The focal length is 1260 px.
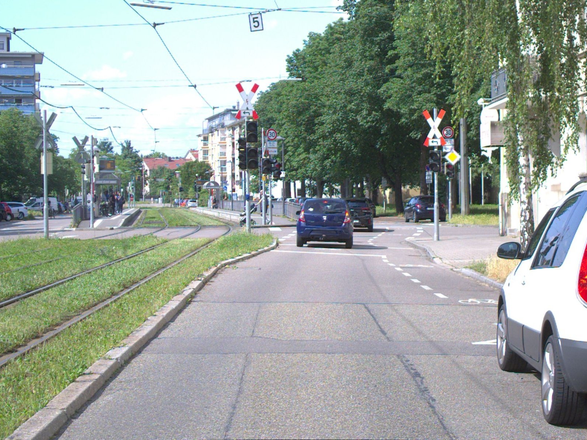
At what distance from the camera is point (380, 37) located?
71.9 meters

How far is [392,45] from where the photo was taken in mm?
72004

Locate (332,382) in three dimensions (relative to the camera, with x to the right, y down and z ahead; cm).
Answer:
(32, 133, 1036)

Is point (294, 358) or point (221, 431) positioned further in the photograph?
point (294, 358)

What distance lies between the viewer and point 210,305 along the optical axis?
17.3 m

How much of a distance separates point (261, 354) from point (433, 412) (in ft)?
10.6

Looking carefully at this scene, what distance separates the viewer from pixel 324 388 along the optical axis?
996 cm

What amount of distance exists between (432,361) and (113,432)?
4.34 m

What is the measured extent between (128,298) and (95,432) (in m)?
10.2

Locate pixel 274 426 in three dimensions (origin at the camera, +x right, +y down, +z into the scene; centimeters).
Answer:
(-12, 136, 832)

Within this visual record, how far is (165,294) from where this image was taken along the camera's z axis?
731 inches

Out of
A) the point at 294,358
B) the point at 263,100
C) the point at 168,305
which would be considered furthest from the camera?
the point at 263,100

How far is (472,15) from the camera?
71.6ft

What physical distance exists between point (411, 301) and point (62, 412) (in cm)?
1051

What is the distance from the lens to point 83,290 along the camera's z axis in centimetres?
1983

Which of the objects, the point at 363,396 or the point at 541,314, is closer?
the point at 541,314

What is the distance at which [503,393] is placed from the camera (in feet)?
32.2

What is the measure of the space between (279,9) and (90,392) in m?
20.8

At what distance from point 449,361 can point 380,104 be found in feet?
199

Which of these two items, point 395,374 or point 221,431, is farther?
point 395,374

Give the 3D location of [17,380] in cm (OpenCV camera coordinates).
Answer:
(-222, 128, 1012)

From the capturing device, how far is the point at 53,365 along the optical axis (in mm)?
10703

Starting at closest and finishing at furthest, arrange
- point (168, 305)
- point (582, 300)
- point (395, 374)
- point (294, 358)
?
point (582, 300), point (395, 374), point (294, 358), point (168, 305)
